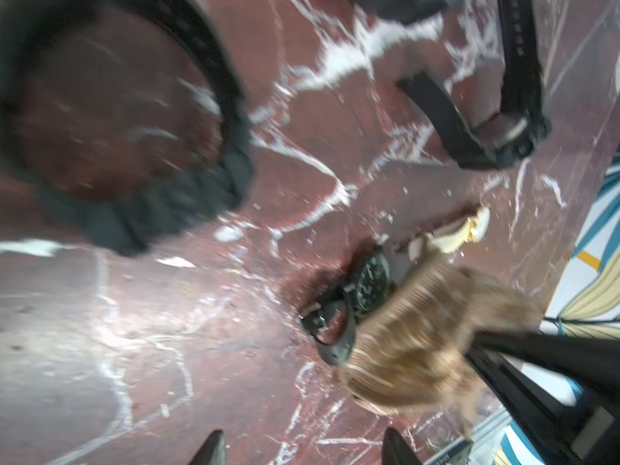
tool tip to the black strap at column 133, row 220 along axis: 2 cm
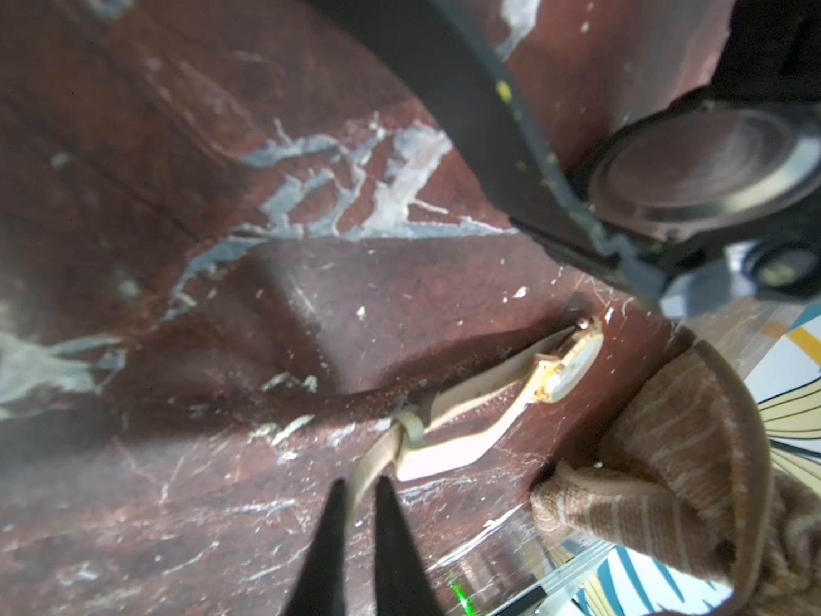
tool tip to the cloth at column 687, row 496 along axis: 5 cm
